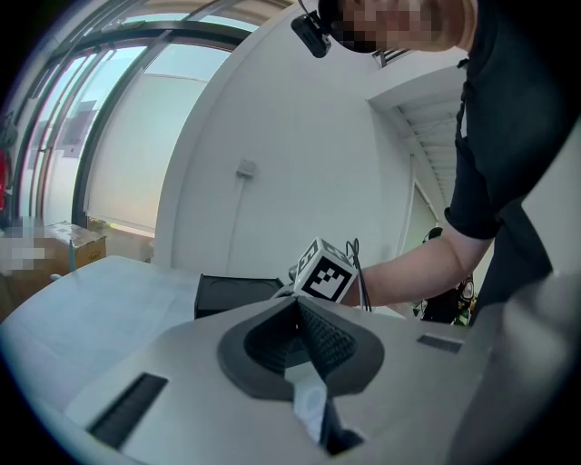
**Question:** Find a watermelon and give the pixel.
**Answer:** not visible

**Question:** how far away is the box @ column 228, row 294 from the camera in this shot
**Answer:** 31.3 centimeters

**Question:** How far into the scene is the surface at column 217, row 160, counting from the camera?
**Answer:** 57.8 centimeters

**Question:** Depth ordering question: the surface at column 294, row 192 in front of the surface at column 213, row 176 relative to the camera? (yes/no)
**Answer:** no

